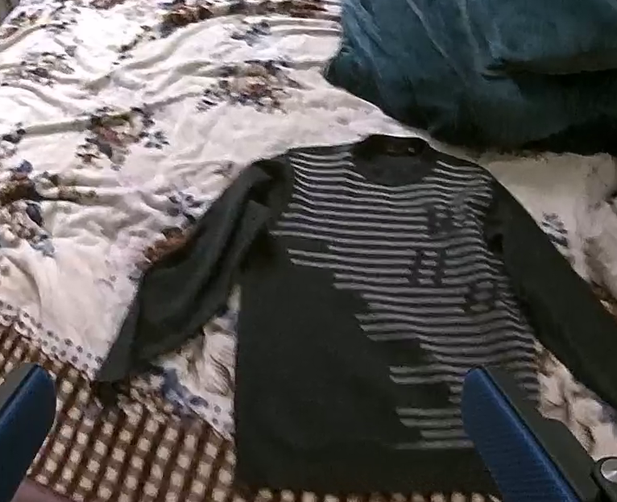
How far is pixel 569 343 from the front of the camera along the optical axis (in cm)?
68.3

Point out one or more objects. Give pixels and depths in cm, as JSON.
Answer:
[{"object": "bed", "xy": [123, 431], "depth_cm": 61.2}]

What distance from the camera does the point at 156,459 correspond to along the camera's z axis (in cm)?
59.3

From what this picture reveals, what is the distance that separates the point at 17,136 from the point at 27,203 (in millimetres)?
214

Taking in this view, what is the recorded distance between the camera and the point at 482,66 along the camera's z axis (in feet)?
2.785

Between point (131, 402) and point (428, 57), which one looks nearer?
point (131, 402)

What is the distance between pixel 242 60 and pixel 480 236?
65.0cm

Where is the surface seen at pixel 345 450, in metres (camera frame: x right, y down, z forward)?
(0.052, 0.263, 0.608)

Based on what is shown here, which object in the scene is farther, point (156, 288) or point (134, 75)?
point (134, 75)

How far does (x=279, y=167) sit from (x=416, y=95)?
310 millimetres

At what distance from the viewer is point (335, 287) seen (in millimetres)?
742

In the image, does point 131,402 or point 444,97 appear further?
point 444,97

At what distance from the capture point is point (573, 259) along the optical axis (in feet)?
2.585

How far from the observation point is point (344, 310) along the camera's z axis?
0.721 metres

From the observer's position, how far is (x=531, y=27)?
82.6 cm

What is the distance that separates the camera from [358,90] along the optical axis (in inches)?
39.10

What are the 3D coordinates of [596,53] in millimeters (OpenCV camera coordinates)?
(585, -377, 797)

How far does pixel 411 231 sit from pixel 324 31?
607 mm
